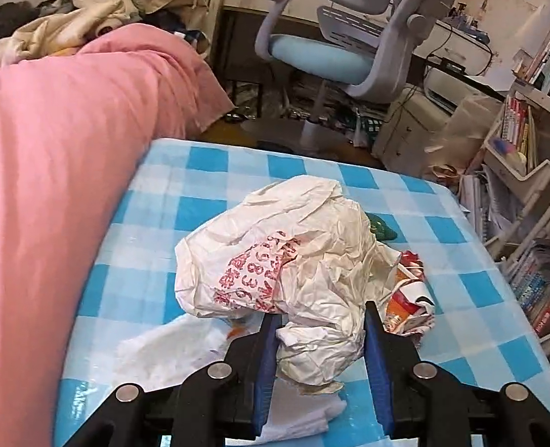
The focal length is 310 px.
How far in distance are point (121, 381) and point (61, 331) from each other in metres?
0.064

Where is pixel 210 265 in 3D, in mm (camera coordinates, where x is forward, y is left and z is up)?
(128, 27, -17)

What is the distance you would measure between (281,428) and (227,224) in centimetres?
14.4

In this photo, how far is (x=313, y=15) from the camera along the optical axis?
1.031 metres

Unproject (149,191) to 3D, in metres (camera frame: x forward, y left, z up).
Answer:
(0.347, 0.149, 0.038)

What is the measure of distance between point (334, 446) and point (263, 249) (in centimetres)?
16.9

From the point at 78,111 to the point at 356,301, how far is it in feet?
1.436

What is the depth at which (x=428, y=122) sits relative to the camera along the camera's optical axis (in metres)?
1.081

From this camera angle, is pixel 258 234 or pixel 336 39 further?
pixel 336 39

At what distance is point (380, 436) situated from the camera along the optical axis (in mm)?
189

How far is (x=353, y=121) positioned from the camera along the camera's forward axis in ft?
5.144

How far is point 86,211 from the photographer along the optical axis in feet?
0.890

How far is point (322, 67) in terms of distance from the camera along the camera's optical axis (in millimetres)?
676

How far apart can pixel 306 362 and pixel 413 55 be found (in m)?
1.451

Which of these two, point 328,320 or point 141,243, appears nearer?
point 328,320

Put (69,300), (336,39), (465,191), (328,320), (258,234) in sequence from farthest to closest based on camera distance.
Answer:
(465,191) > (336,39) > (69,300) > (258,234) > (328,320)

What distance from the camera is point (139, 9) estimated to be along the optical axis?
762 millimetres

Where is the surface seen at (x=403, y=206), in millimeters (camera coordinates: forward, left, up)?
(435, -189, 26)

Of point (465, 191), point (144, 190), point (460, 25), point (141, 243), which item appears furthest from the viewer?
point (460, 25)

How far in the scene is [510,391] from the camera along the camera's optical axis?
0.052 m

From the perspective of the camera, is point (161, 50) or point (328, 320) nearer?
point (328, 320)

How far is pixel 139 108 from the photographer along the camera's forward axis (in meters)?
0.431

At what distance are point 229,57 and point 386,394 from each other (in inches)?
72.48
